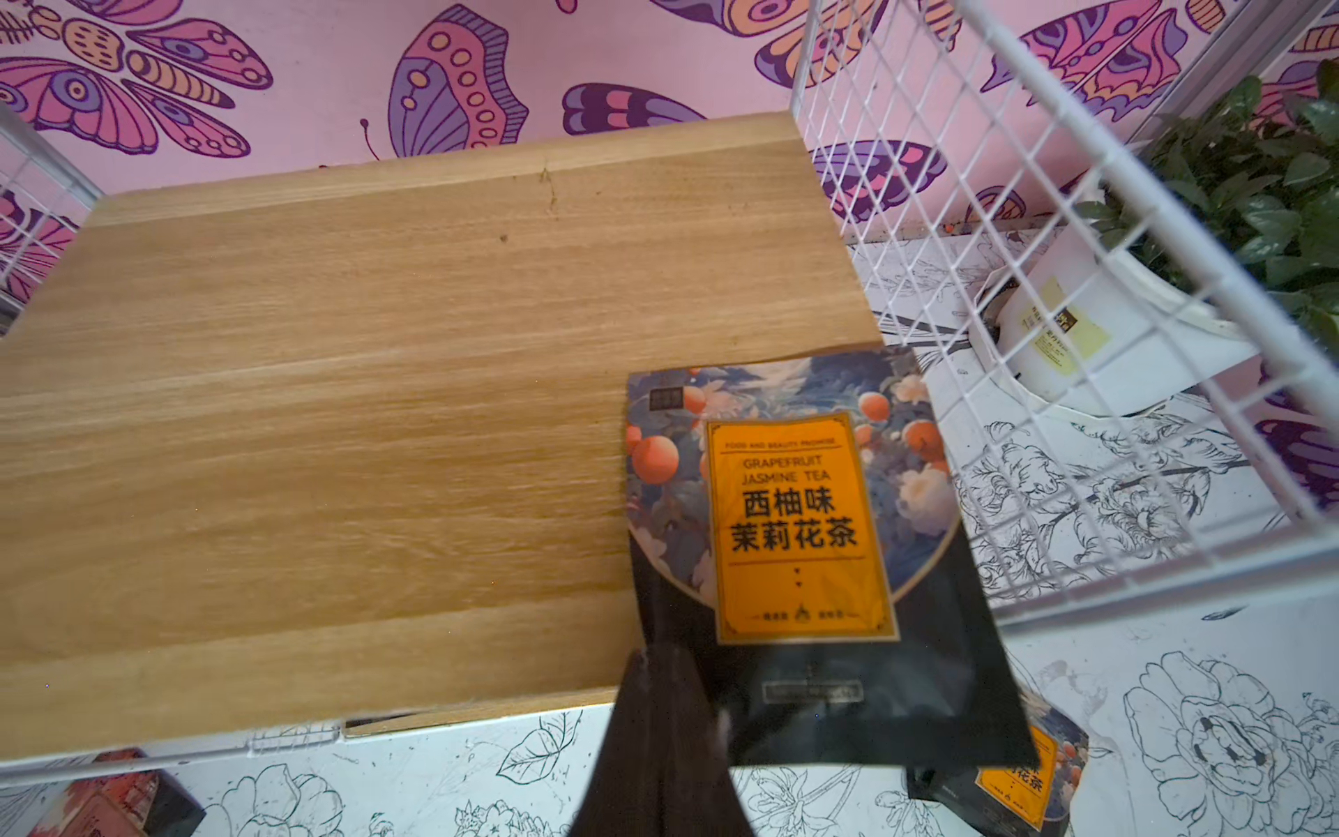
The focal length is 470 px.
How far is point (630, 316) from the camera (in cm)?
15.0
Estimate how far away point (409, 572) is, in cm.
11.6
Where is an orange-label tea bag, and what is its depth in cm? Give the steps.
Pixel: (802, 585)
Endpoints: (794, 421), (807, 640)
Apparent size = √((807 - 794)² + (640 - 421)²) = 219 px
True size ≈ 4.8 cm
Depth = focal length × true size / apparent size = 470 × 4.8 / 219 = 10.3 cm
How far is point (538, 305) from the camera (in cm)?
15.4
